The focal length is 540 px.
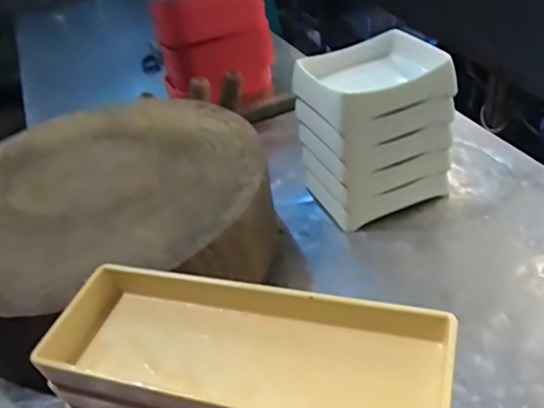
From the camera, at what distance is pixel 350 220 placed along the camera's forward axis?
663 mm

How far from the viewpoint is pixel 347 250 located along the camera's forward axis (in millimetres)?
651

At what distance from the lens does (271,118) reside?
3.056 feet

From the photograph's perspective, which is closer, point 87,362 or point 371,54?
point 87,362

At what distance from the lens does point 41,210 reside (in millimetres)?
652

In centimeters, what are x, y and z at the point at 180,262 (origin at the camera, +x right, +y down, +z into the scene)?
(-8.6, 5.5, 51.1)

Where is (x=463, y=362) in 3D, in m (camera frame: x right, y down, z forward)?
(0.181, 0.150, 0.511)

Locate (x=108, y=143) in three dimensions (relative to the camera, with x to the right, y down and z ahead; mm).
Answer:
(-210, -78, 698)

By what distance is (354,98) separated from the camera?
56.3cm

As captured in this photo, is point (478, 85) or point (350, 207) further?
point (478, 85)

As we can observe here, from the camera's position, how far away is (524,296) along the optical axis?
563mm

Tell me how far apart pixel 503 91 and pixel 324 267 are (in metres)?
1.040

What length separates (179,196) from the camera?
607 millimetres

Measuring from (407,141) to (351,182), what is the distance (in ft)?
0.262

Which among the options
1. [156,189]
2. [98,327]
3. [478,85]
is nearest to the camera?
[98,327]

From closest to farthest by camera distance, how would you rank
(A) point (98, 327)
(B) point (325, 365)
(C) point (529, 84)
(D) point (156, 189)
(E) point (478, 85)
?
(B) point (325, 365), (A) point (98, 327), (D) point (156, 189), (C) point (529, 84), (E) point (478, 85)

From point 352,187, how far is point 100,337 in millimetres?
334

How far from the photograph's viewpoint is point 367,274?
615 millimetres

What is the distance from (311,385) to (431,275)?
1.011 ft

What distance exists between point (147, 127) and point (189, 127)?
0.061 m

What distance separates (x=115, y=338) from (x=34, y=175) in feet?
1.074

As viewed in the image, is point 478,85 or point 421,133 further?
point 478,85

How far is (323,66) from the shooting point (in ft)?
2.152
